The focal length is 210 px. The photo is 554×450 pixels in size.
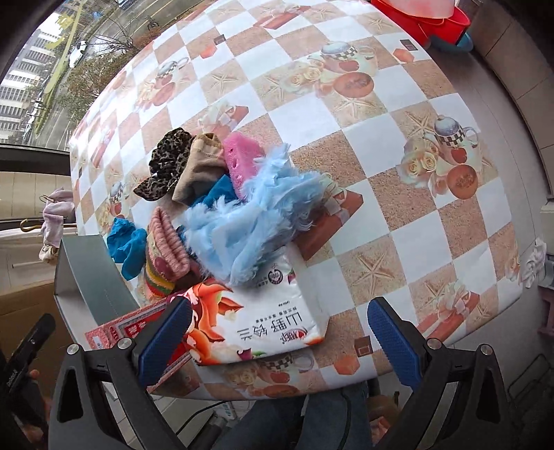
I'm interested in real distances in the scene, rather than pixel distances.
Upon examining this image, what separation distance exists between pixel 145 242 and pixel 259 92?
9.81 inches

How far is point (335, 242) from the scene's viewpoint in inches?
8.79

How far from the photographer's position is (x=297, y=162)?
0.23 metres

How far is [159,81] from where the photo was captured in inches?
10.44

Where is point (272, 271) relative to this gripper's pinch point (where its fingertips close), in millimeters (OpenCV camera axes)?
(-7, -8, 46)

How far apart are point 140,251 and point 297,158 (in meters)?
0.23

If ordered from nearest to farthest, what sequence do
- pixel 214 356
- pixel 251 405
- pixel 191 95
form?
pixel 214 356 → pixel 191 95 → pixel 251 405

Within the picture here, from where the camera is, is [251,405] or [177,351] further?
[251,405]

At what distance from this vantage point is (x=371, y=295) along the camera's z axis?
0.710 ft

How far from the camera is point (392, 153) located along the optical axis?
7.85 inches

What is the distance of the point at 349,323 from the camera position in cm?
22.2

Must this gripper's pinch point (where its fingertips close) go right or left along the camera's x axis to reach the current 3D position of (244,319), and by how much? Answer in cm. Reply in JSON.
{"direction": "left", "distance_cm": 3.2}

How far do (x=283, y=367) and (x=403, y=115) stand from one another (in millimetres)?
347

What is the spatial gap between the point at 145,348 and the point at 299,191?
16.1 cm

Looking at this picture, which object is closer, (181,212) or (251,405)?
(181,212)

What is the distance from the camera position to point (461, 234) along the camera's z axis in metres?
0.18

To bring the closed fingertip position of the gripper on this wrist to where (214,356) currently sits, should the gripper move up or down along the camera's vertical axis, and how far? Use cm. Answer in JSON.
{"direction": "down", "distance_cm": 9.2}

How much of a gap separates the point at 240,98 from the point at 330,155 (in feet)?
0.47

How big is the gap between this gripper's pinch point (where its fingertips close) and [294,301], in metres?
0.05

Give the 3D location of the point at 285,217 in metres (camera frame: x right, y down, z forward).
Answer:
(0.005, -0.016, 0.177)

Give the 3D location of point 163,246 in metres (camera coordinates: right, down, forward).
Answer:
(-0.115, 0.010, 0.191)

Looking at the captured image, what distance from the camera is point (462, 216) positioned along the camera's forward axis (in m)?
0.18

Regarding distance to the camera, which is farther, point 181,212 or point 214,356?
point 181,212

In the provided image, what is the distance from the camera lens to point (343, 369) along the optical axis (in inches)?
8.65

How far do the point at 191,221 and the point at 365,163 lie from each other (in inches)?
7.19

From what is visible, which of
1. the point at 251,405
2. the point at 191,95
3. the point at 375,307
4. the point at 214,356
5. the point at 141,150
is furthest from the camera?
the point at 251,405

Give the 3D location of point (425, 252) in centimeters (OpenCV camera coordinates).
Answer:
(16.3, 1.8, 19.8)
